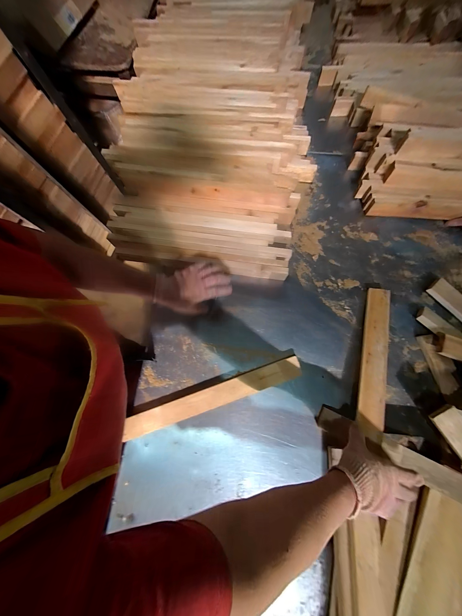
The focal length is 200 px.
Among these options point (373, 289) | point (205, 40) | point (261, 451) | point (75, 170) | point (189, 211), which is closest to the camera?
point (261, 451)

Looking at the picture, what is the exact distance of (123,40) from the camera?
943mm

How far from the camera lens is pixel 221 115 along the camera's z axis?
65.7 centimetres

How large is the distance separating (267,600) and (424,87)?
1.41 m

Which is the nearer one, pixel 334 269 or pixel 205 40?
pixel 334 269

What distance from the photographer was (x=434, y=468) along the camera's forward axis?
0.41m

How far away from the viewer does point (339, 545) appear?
0.40 m

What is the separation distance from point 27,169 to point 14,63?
0.31 metres

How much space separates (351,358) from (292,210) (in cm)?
46.8

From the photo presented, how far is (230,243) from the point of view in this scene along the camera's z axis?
1.913ft

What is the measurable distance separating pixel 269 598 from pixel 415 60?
4.943ft

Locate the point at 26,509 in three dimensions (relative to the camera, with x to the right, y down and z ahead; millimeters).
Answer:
(-147, 145, 144)

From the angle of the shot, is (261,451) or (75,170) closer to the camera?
(261,451)

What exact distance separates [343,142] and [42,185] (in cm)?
123.0

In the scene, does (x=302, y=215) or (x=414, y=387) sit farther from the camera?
(x=302, y=215)

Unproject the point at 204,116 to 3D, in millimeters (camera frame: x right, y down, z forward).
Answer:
(-87, -630, 663)

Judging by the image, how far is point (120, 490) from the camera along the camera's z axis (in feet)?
1.59

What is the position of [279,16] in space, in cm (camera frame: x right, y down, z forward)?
(19.2, -115.6, 79.8)

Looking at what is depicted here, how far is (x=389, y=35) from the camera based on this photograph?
816mm

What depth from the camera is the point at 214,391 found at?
0.51 m

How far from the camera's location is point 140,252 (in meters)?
0.58

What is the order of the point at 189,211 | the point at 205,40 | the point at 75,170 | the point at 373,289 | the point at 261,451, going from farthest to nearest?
the point at 75,170 → the point at 205,40 → the point at 189,211 → the point at 373,289 → the point at 261,451

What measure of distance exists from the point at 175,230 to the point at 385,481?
740 mm
